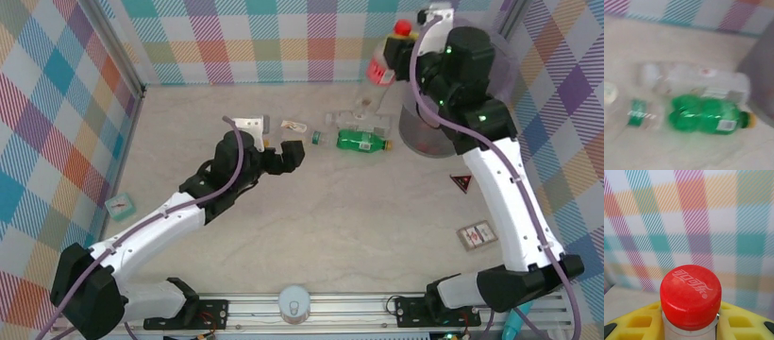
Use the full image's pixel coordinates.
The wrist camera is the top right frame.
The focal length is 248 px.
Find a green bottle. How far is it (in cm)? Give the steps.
Location: (705, 114)
Edge pixels: (706, 133), (711, 98)
Span in the image = √((711 - 706)² + (133 - 98)²) = 35 px
Physical span ≈ 5.6 cm
Distance = focal length · physical span / span in the image = 248 · 5.6 / 35 = 39.7 cm
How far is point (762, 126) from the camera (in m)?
0.51
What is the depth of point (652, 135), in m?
0.38
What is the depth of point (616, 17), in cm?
53.4
